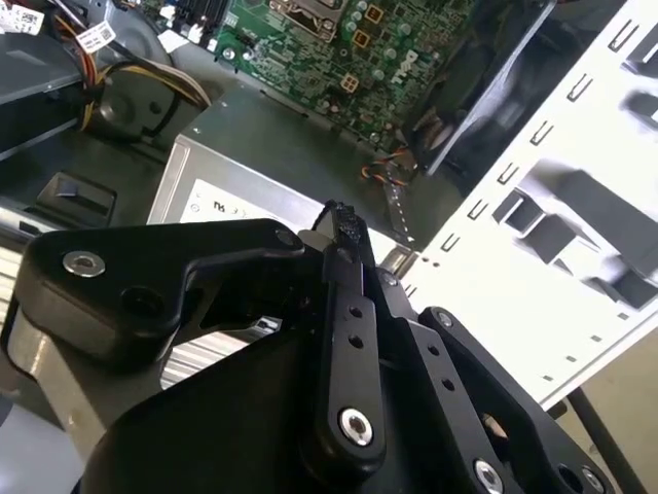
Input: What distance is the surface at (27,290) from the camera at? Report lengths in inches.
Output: 2.6
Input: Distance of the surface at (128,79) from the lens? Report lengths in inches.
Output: 12.9
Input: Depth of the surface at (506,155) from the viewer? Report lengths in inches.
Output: 7.4
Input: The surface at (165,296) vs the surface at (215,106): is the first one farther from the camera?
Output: No.
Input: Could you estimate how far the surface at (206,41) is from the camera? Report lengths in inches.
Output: 11.5
